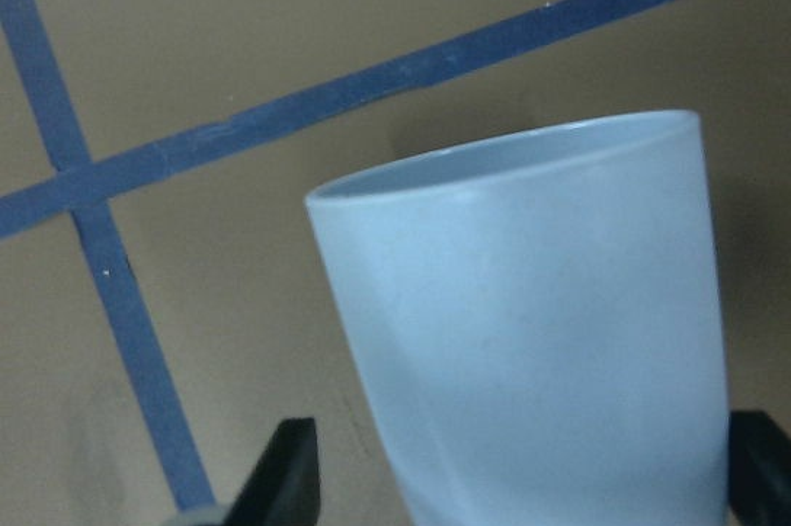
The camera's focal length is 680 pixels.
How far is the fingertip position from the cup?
6.5 cm.
